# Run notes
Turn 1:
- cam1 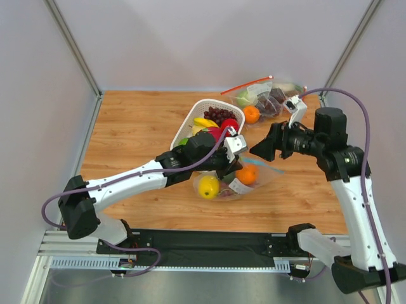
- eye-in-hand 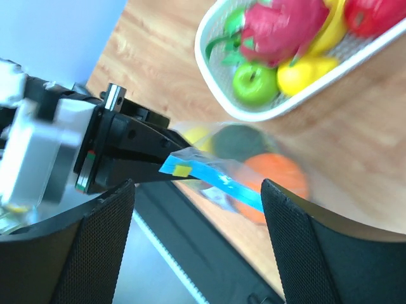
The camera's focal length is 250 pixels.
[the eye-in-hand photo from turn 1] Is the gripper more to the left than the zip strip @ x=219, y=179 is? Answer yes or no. yes
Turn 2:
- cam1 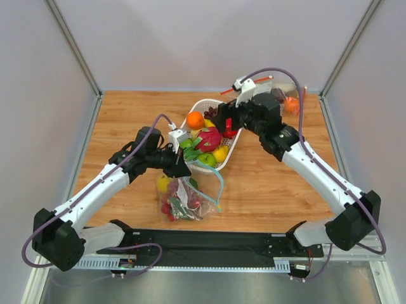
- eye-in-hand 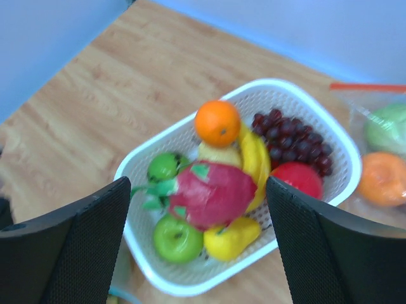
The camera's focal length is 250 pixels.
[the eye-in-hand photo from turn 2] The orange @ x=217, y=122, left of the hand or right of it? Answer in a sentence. The lateral correction needed for the orange @ x=217, y=122 is to the right.
